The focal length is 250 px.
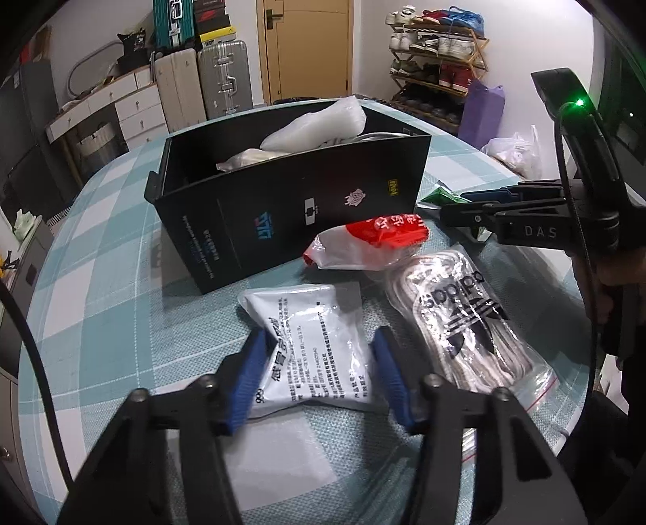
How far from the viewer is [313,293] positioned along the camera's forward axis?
0.135 meters

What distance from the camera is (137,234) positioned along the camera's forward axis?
0.191 meters

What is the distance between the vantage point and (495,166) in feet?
0.967

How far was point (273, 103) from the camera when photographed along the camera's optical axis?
1069mm

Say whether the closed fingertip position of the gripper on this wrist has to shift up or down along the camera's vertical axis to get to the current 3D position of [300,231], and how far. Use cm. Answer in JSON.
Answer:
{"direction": "up", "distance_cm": 5.8}

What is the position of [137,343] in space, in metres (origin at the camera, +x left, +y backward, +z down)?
(0.119, -0.122, 0.048)

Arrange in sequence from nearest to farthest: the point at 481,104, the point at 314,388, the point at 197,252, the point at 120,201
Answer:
1. the point at 314,388
2. the point at 197,252
3. the point at 120,201
4. the point at 481,104

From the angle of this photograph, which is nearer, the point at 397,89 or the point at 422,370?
the point at 422,370

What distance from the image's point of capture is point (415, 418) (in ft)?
0.199

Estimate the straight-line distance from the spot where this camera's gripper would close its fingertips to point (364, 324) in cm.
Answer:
2.5

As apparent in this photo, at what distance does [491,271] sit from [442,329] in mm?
95

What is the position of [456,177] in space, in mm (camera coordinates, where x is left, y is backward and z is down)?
(-164, -257, -112)

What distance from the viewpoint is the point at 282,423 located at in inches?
3.96

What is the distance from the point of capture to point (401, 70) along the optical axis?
47.91 inches

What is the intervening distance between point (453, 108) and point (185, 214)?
1.667m

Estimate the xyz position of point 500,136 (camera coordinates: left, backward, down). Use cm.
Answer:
(-106.7, -104.2, -79.4)

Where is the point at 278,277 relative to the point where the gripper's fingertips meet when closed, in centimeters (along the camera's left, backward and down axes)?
(2.7, -2.7, -2.9)

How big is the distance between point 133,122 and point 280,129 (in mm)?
1829

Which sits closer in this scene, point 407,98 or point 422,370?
point 422,370

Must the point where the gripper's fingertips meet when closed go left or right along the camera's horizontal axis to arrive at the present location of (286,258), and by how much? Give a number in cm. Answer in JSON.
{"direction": "left", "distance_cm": 2.3}

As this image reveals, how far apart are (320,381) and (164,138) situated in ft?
1.800

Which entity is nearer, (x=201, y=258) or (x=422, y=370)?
(x=422, y=370)

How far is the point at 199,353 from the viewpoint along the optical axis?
0.400 ft

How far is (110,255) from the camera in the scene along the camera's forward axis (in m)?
0.173

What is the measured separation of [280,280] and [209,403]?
9.9 cm

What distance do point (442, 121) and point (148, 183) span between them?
5.274 ft

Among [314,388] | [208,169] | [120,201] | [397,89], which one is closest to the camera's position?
[314,388]
